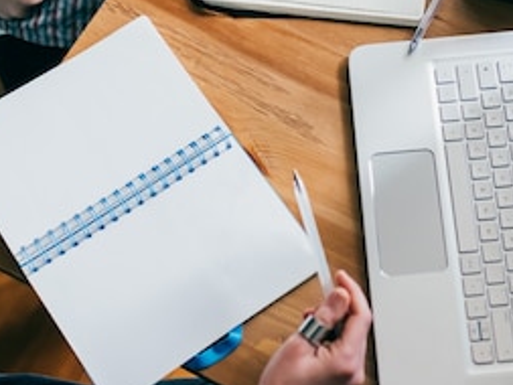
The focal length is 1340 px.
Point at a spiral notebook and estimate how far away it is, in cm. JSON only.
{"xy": [130, 209], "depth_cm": 108.5}
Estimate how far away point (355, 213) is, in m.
1.098
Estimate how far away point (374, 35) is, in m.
1.164
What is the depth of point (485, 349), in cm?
104.5
